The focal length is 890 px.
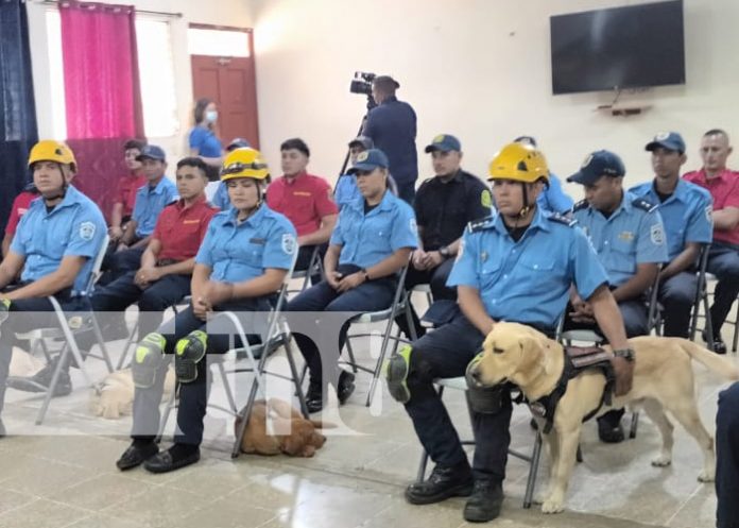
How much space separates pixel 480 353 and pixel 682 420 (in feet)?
2.34

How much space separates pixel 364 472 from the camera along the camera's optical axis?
3314 mm

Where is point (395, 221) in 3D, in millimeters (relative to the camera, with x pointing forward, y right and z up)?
(4238, 123, 202)

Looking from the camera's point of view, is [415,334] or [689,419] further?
[415,334]

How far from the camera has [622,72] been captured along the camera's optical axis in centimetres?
771

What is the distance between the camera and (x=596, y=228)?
376 cm

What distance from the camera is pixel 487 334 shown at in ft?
9.84

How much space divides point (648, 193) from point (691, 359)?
1.59 m

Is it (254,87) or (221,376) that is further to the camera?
(254,87)

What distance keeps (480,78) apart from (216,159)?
9.34 ft

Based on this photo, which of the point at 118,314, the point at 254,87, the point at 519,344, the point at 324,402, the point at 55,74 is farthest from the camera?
the point at 254,87

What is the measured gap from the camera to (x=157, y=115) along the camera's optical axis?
29.9 feet

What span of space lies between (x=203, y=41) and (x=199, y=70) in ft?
1.11

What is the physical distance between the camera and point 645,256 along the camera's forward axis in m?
3.66

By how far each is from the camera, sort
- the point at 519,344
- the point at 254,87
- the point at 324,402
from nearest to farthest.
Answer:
the point at 519,344
the point at 324,402
the point at 254,87

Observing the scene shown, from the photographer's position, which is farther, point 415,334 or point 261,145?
point 261,145

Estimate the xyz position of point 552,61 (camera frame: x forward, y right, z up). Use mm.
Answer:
(8070, 1656, 1833)

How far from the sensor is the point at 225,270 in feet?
12.5

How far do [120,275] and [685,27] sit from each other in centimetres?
505

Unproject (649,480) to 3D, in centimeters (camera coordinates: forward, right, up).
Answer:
(308, 97, -75)

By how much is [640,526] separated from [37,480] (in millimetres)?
2183

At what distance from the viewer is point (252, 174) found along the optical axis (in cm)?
374

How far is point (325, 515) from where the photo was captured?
9.61 feet
